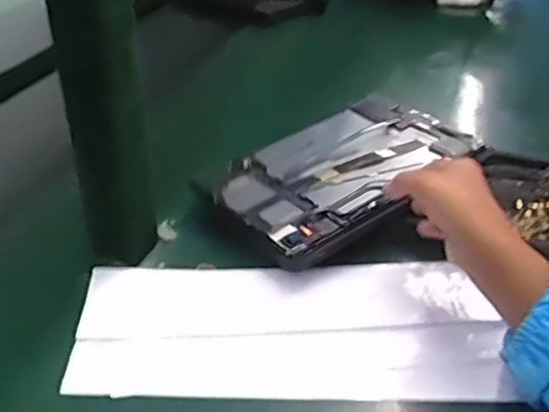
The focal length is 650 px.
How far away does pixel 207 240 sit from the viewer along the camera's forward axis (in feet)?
1.810

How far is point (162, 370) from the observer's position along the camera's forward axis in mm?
454

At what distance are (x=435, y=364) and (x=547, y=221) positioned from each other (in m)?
0.192

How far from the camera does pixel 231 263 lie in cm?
53.8

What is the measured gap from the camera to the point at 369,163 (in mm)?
606

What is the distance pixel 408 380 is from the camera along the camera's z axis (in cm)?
44.7

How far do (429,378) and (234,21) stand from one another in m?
0.979

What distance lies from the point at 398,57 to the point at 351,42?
0.366 feet

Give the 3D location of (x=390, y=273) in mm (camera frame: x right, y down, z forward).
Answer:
(94, 55, 529)

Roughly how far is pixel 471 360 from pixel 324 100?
0.965 m

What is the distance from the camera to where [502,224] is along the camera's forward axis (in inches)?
16.22

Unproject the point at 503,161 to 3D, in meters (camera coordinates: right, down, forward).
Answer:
(0.226, -0.044, 0.644)

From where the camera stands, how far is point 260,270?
0.522 meters

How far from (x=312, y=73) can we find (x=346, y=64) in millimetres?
84

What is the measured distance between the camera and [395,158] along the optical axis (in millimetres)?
603

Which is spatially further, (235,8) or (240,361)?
(235,8)

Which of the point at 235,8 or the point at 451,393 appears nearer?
the point at 451,393

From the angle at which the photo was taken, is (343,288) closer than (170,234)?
Yes

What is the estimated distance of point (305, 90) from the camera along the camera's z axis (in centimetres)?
137.6

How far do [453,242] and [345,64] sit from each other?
0.952 metres

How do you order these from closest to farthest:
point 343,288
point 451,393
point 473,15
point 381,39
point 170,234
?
point 451,393 → point 343,288 → point 170,234 → point 473,15 → point 381,39

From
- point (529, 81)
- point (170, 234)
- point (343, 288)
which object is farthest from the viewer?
point (529, 81)

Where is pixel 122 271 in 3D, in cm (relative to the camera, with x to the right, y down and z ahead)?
(-12.1, 5.2, 51.5)
